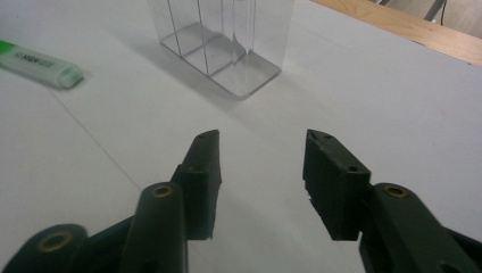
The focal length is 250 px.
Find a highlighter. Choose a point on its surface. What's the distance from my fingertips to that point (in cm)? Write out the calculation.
Where the fingertips would meet: at (260, 150), depth ≈ 11.2 cm
Highlighter: at (39, 65), depth ≈ 22.3 cm
Ahead = object depth − fingertip depth = 22.3 − 11.2 = 11.1 cm
Right of the fingertips ≈ -19.2 cm
Down from the fingertips ≈ -7.1 cm
Straight-line distance = √(ahead² + right² + down²) = √(11.1² + (-19.2)² + (-7.1)²) = 23.3 cm
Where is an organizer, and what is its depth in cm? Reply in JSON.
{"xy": [227, 39], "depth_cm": 17.4}
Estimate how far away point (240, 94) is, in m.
0.215
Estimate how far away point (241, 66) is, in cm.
18.9
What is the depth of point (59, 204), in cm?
16.1
